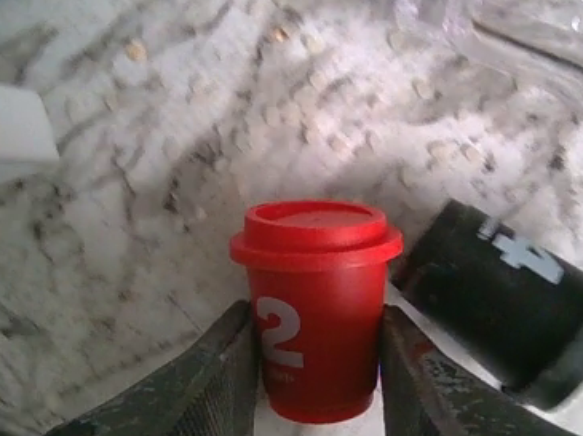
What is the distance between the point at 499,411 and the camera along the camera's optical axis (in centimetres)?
8.2

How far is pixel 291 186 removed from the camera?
0.500 ft

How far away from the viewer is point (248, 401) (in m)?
0.126

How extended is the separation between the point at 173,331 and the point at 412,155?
72 mm

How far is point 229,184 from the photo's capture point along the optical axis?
0.502ft

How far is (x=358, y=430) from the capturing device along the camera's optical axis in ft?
0.500

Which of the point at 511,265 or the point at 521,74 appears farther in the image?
the point at 521,74

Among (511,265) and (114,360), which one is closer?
(511,265)

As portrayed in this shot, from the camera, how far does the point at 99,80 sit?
0.154 meters

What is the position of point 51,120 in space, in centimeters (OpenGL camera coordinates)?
(-5.7, 2.3, -15.4)

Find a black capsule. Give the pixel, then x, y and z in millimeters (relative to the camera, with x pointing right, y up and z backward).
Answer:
[511, 304], at (44, -17, -123)

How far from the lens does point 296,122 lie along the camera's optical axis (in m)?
0.152

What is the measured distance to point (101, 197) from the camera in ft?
0.505

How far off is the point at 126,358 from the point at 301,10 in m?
0.094

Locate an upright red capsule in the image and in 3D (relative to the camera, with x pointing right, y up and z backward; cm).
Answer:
(315, 240), at (0.5, -0.4, -11.9)

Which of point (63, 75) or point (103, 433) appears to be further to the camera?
point (63, 75)

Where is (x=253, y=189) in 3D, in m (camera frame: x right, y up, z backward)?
(-0.009, 0.007, -0.153)

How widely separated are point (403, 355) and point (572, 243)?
0.068m

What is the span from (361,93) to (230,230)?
0.151 ft
